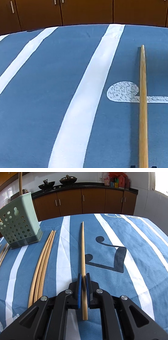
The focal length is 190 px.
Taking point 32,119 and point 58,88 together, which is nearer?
point 32,119

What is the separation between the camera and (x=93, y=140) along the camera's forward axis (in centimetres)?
14.6

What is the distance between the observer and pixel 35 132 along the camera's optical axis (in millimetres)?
165

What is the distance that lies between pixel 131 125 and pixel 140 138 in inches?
0.72

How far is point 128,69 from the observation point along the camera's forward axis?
21.9 cm

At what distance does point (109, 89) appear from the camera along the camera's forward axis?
0.636ft

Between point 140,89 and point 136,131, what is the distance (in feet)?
0.166

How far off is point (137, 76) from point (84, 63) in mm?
71

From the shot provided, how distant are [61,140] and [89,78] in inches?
3.38

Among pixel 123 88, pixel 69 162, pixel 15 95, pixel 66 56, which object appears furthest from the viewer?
pixel 66 56

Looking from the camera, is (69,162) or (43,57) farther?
(43,57)

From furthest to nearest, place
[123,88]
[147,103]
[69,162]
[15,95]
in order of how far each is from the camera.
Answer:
1. [15,95]
2. [123,88]
3. [147,103]
4. [69,162]

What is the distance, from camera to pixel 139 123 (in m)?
0.150

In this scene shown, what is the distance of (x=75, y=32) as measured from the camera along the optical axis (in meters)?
0.327

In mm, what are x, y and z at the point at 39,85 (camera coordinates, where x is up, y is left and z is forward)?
(0, 54, 220)

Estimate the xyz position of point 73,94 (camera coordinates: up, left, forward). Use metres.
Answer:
(-0.010, 0.011, 0.197)

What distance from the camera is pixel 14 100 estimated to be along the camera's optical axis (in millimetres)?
208

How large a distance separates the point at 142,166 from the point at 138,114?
56 millimetres

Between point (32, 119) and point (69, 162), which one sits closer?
point (69, 162)

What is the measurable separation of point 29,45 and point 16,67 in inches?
2.79

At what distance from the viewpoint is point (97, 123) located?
0.525 ft

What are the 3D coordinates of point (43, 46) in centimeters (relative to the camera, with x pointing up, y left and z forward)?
(6.3, 7.1, 30.5)

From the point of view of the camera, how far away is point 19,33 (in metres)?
0.389
